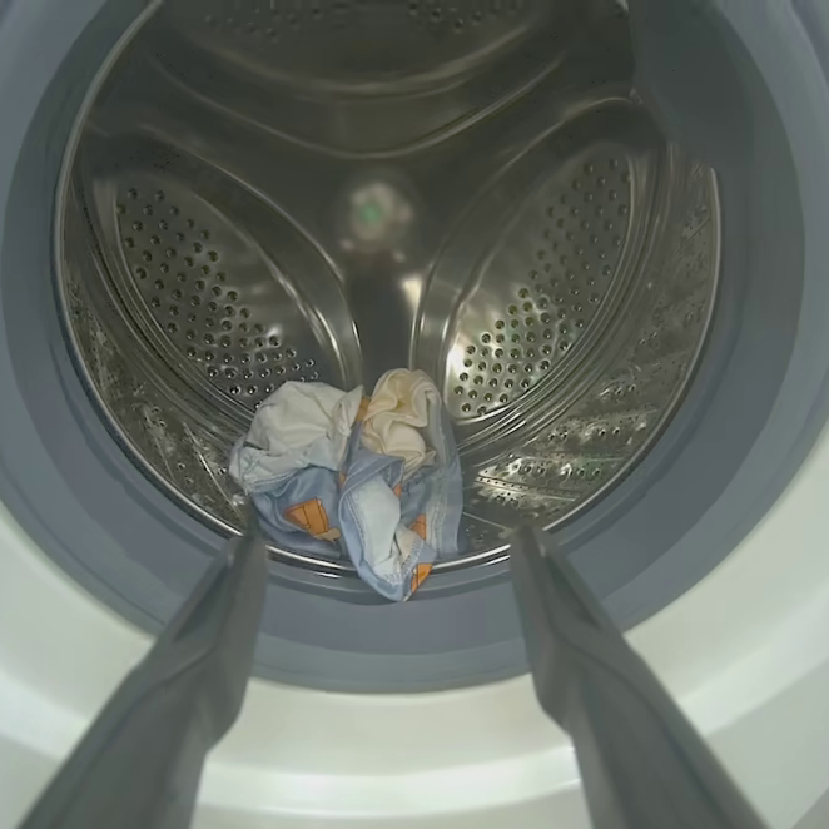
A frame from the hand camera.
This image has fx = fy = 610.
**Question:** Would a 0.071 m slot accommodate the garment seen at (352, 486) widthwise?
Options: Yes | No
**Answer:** No

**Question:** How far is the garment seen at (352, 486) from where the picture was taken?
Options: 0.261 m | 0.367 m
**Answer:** 0.367 m

